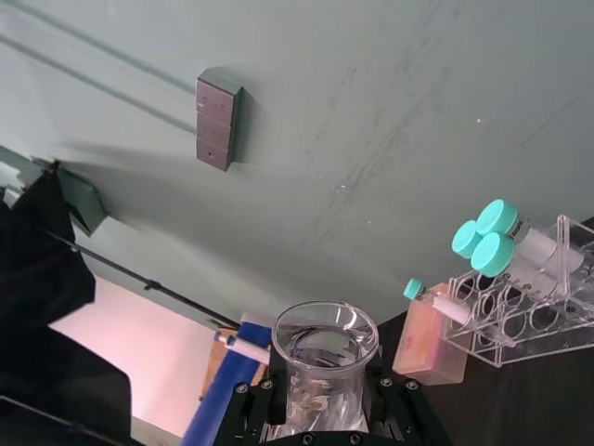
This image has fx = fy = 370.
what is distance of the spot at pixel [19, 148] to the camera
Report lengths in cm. 144 cm
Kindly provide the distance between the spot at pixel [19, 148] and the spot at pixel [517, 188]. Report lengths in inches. 68 in
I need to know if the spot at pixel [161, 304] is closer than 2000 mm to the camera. No
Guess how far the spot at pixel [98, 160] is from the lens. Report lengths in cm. 127 cm
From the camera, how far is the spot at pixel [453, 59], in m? 0.57 m
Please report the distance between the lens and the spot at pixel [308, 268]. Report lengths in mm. 1319 mm
